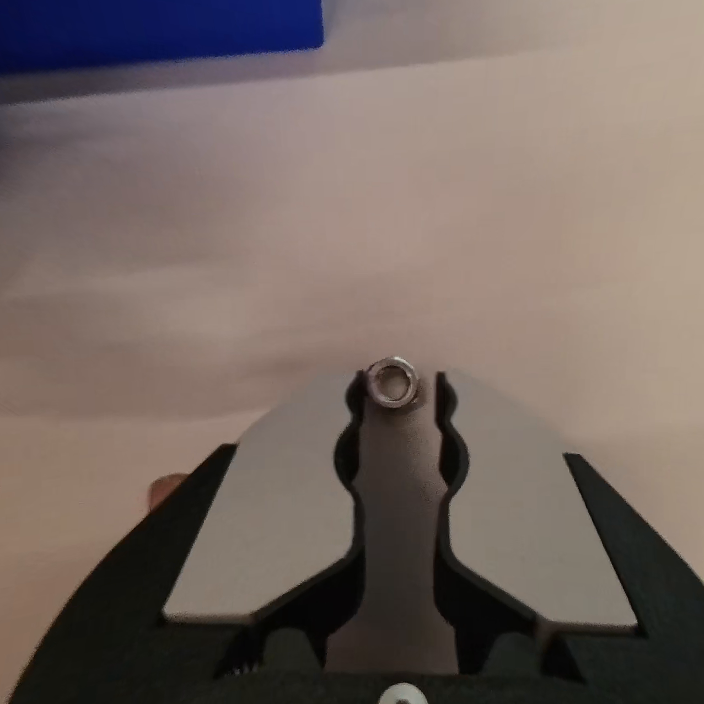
the depth at pixel (664, 618)? -> In camera coordinates, pixel (664, 618) has a depth of 53 mm.
Give me the range from the camera to pixel (88, 466). -> The camera's distance to pixel (88, 466) comes out to 146 mm.
How far back from the lens is pixel (378, 409)? -> From the lens, pixel (378, 409) is about 143 mm away.
Guess how far pixel (399, 71) is from the lens. -> Pixel (399, 71) sits 179 mm from the camera.
So how far away from us is pixel (534, 83) in this picture? -> The z-distance from the camera to pixel (534, 83) is 173 mm.
What distance separates pixel (325, 107) from the camera? -> Measured from the camera, pixel (325, 107) is 177 mm away.
